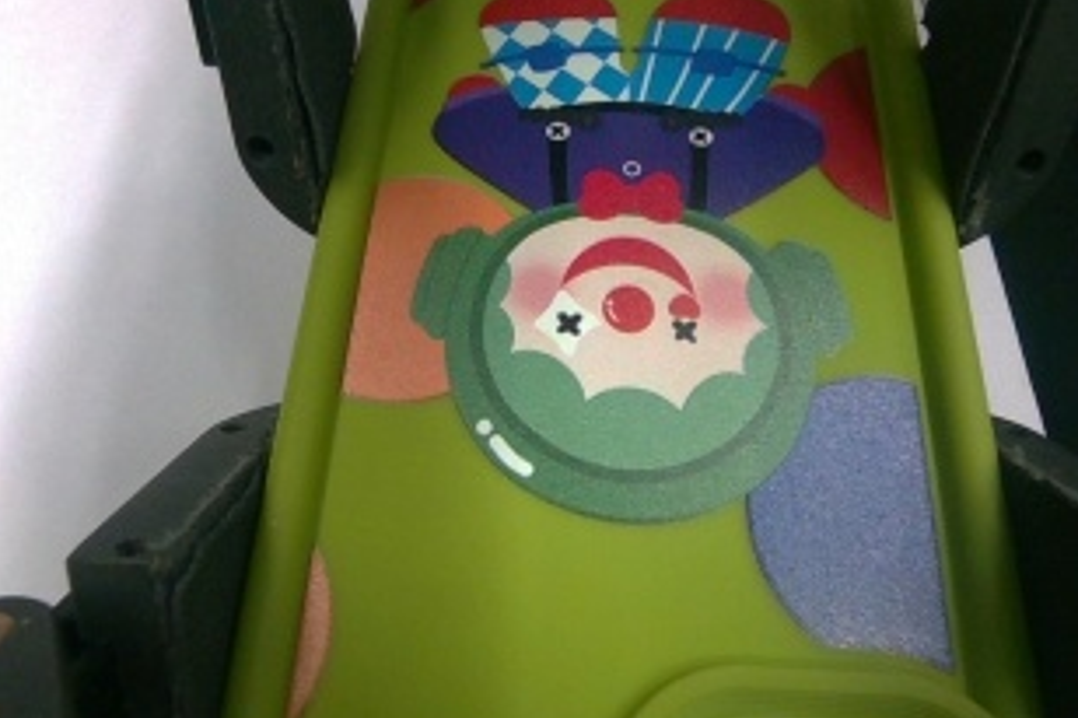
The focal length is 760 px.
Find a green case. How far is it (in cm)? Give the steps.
Location: (631, 586)
Edges: (288, 395), (981, 395)
Apparent size = 981 - 288 = 693 px
Physical size ≈ 6.9 cm
Distance = focal length × physical size / apparent size = 760 × 6.9 / 693 = 7.6 cm
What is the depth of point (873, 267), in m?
0.082
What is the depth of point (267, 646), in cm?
6.6
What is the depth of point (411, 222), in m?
0.085
